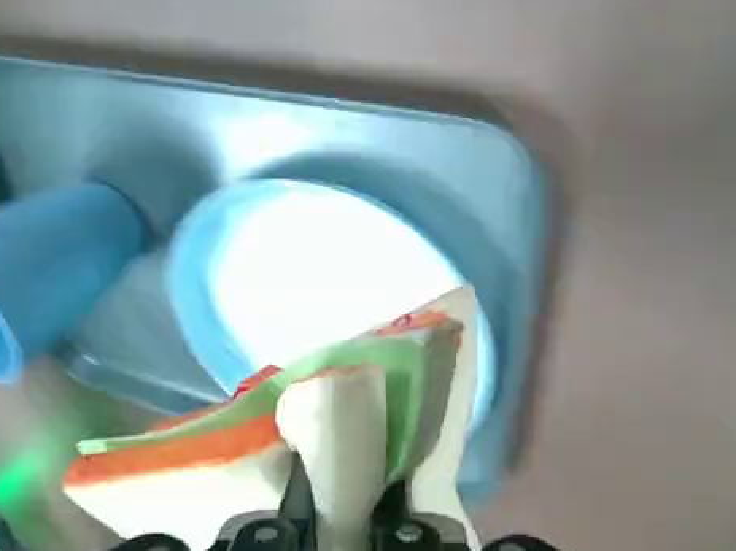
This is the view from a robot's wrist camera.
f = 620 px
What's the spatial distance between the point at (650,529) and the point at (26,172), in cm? 42.9 cm
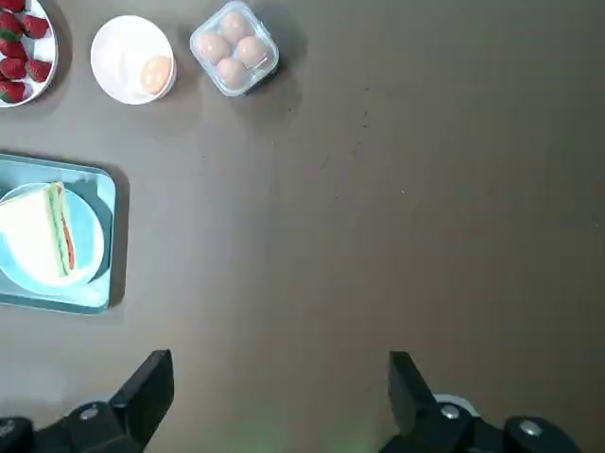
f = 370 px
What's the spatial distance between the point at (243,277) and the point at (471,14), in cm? 53.8 cm
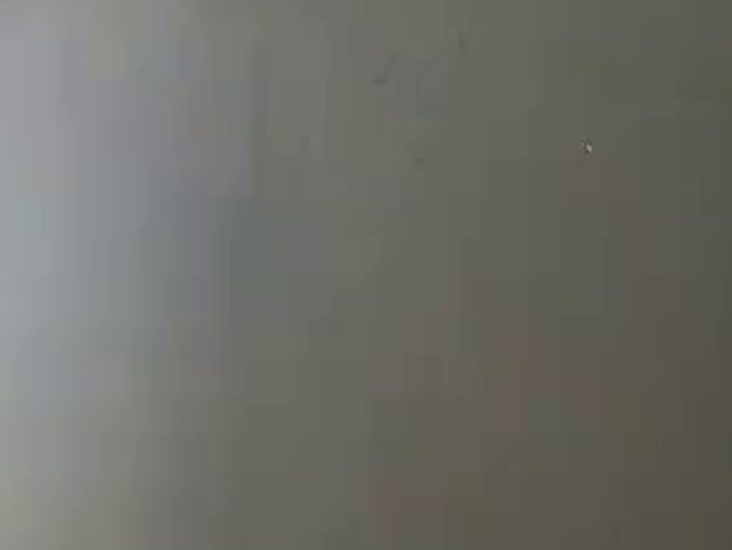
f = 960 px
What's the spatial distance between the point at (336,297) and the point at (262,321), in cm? 5.0 cm
